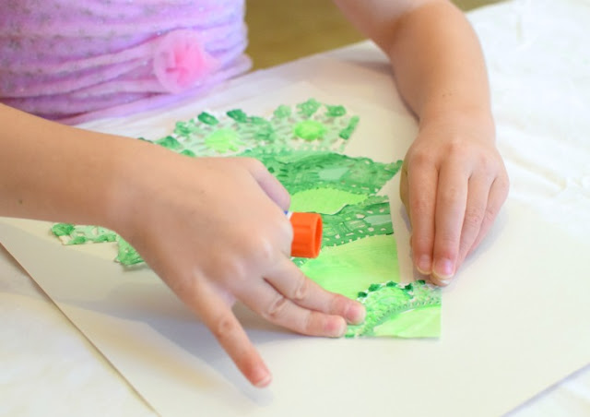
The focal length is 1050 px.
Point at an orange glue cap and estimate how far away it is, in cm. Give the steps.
Position in the image: (306, 234)
Edges: (305, 213), (307, 256)
Apparent size = √((307 - 305)² + (256 - 213)²) = 43 px
Physical size ≈ 2.5 cm
Depth = focal length · physical size / apparent size = 1050 · 2.5 / 43 = 61.0 cm
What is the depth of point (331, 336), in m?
0.602
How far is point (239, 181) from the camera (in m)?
0.604
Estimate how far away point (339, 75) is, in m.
0.877
